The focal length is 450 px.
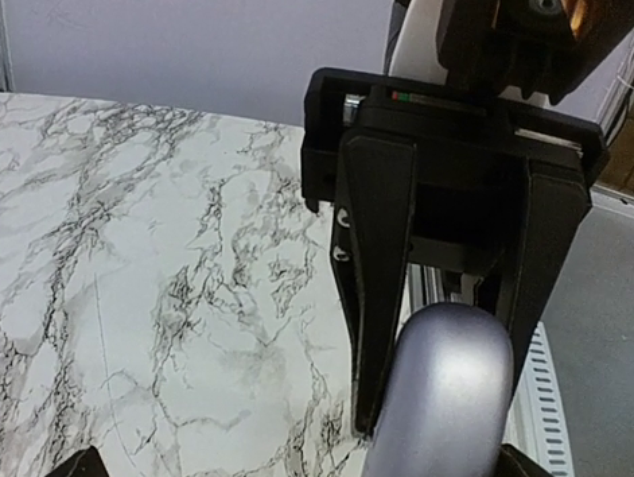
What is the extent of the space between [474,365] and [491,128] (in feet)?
0.23

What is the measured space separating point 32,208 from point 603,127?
0.79 meters

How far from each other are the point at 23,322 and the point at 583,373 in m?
0.53

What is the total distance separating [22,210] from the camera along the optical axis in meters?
0.42

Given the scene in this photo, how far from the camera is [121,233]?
424mm

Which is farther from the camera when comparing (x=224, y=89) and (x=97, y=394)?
(x=224, y=89)

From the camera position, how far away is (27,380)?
0.29 m

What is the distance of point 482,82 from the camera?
10.2cm

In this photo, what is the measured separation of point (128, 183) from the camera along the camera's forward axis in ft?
1.58

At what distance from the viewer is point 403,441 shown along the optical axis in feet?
0.28

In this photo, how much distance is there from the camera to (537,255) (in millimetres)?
111

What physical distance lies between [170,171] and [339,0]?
321 mm

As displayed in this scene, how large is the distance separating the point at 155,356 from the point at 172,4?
19.74 inches

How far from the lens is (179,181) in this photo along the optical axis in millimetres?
499

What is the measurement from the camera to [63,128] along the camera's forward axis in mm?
545

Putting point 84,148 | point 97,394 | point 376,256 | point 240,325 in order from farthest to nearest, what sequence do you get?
point 84,148 → point 240,325 → point 97,394 → point 376,256

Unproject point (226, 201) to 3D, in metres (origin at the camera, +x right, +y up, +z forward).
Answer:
(-0.097, 0.040, 0.485)

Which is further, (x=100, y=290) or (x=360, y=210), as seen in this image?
(x=100, y=290)

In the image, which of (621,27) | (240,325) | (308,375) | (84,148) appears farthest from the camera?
(84,148)

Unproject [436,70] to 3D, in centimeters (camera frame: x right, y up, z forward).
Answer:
(3.6, 5.0, 12.7)

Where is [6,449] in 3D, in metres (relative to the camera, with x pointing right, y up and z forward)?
(-0.220, -0.151, 0.247)

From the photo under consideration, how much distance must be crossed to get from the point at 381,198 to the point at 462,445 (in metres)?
0.06

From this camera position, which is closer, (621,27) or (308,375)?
(621,27)
